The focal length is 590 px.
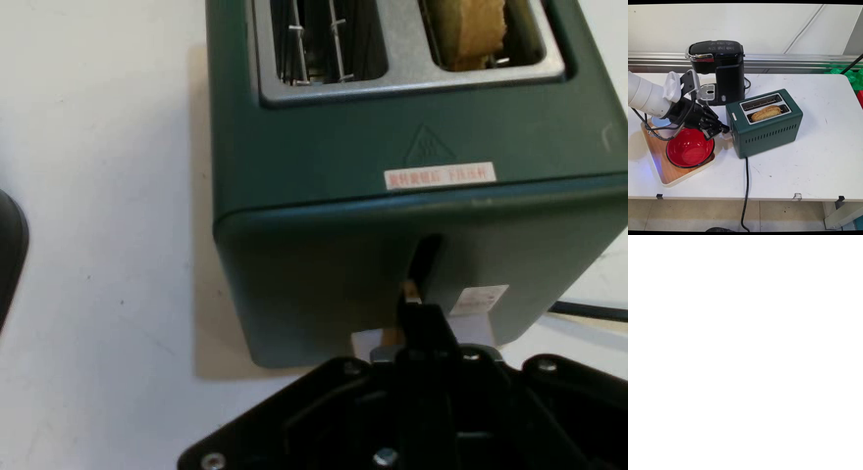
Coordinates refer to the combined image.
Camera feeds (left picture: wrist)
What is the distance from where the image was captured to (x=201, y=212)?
1.162 feet

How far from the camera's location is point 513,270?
0.663ft

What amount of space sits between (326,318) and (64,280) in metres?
0.179

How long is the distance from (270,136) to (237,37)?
0.042 meters

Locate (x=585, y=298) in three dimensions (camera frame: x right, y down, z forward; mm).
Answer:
(149, 36, 330)

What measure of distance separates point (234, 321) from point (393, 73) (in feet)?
0.605

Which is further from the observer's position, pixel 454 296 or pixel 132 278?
pixel 132 278

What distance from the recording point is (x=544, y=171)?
16.7 centimetres

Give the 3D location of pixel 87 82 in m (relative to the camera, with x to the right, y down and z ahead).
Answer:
(-0.151, -0.101, 0.396)

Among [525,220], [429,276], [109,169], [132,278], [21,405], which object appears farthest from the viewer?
[109,169]

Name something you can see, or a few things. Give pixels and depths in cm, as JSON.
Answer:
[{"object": "bread", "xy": [471, 35], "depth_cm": 18.1}, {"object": "pale lever", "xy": [411, 291], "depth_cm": 20.0}]

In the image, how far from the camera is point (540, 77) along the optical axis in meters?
0.182

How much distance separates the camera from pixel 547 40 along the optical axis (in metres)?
0.190

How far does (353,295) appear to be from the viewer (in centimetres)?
20.9

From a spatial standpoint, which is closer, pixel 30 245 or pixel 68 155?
pixel 30 245

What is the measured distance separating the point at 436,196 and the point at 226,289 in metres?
0.193

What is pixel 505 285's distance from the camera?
0.707 feet

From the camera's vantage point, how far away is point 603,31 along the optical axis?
0.412 metres
